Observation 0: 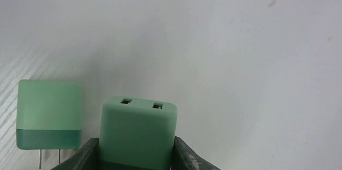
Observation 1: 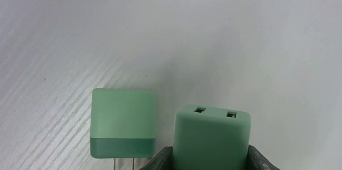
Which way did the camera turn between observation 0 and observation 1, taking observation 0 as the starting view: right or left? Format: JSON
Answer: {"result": "left"}
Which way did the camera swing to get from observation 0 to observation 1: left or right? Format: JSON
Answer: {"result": "left"}
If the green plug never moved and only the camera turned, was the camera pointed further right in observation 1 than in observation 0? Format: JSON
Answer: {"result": "no"}
